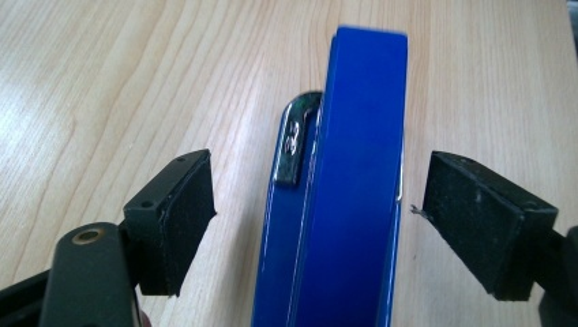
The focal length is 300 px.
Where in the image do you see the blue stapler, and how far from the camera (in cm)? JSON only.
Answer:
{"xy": [337, 205], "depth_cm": 8.6}

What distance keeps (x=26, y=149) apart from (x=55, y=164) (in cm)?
1.8

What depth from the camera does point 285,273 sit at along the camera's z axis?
11.3cm

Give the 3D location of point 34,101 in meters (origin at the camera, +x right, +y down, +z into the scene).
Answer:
(-0.135, -0.033, 0.155)

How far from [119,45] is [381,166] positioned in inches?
6.43

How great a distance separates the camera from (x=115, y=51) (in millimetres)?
167

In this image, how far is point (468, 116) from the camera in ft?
0.491

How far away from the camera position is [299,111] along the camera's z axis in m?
0.132

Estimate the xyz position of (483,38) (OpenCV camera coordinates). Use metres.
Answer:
(0.111, -0.071, 0.167)

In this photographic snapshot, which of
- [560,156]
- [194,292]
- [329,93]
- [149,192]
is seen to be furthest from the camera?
[560,156]

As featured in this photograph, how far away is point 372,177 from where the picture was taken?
0.086m

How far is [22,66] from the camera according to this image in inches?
6.44

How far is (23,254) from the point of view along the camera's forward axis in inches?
5.05

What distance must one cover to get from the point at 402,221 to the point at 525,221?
0.233 feet

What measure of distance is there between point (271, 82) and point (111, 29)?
4.04 inches

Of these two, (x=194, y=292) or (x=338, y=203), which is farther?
(x=194, y=292)

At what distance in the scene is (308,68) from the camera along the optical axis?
0.161 metres

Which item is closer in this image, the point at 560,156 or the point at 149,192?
the point at 149,192
